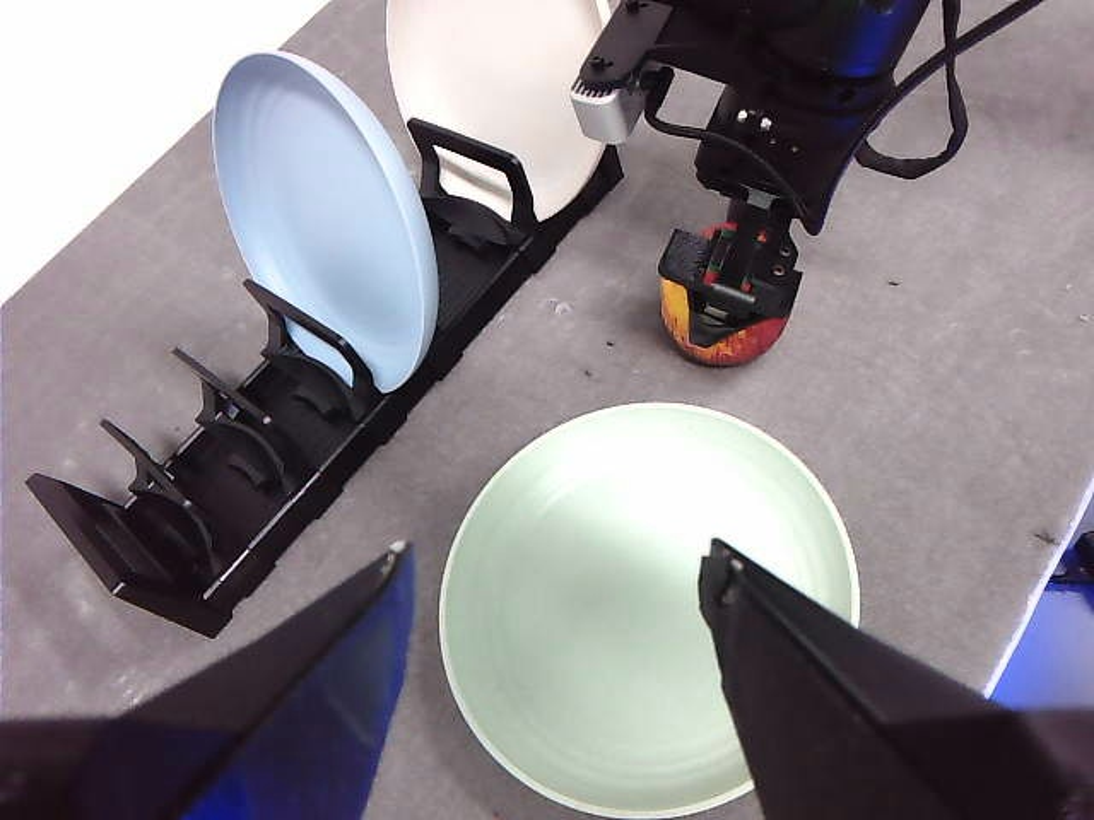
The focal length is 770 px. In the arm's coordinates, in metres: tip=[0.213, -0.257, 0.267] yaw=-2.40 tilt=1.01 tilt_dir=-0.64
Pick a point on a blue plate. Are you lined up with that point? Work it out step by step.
Blue plate: pixel (325, 212)
Spot straight below the gripper: (730, 806)
Gap right in the picture ≈ -0.190 m
Gap up in the picture ≈ 0.321 m
Picture right, in the arm's axes = (cos(yaw), sin(yaw)) = (cos(-2.40), sin(-2.40)) = (-0.737, -0.675)
Picture up, in the arm's axes = (-sin(yaw), cos(yaw)) = (0.675, -0.737)
Move = gap right · picture right + gap up · picture up = -0.190 · (-0.737, -0.675) + 0.321 · (0.675, -0.737) = (0.357, -0.108) m
Goal = tip + move = (0.213, -0.257) + (0.357, -0.108) = (0.570, -0.365) m
Distance to move = √(0.357² + (-0.108)²) = 0.373 m
Lined up (within 0.02 m)? 0.373 ≥ 0.02, so no
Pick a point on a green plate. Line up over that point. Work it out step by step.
Green plate: pixel (578, 653)
Spot straight below the gripper: (730, 806)
Gap right in the picture ≈ -0.065 m
Gap up in the picture ≈ 0.072 m
Picture right, in the arm's axes = (cos(yaw), sin(yaw)) = (cos(-2.40), sin(-2.40)) = (-0.737, -0.675)
Picture up, in the arm's axes = (-sin(yaw), cos(yaw)) = (0.675, -0.737)
Move = gap right · picture right + gap up · picture up = -0.065 · (-0.737, -0.675) + 0.072 · (0.675, -0.737) = (0.097, -0.009) m
Goal = tip + move = (0.213, -0.257) + (0.097, -0.009) = (0.310, -0.266) m
Distance to move = √(0.097² + (-0.009)²) = 0.097 m
Lined up before the move (within 0.02 m)? 0.097 ≥ 0.02, so no
